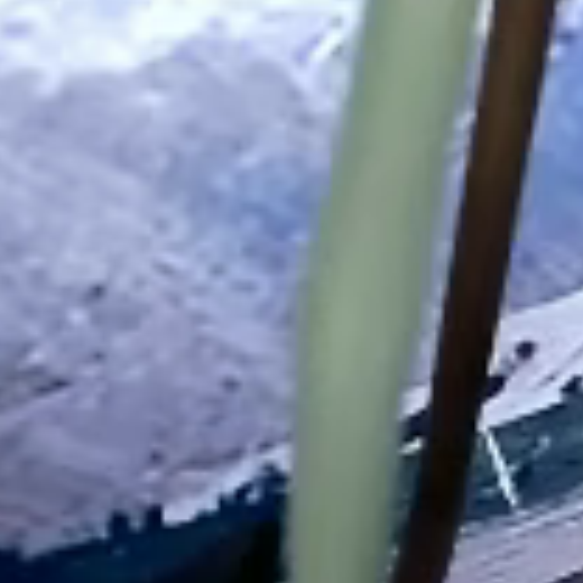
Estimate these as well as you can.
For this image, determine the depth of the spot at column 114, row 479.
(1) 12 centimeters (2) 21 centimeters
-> (2)
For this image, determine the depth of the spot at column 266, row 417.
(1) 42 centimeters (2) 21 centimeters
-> (2)
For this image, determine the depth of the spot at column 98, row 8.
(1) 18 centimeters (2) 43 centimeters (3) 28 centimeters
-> (1)
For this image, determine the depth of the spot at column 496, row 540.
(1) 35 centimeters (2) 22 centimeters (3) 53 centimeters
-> (2)
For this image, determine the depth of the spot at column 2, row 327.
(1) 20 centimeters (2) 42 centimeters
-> (1)
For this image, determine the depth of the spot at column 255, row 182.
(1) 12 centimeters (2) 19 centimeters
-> (2)
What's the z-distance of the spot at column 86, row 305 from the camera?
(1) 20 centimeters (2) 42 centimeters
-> (1)
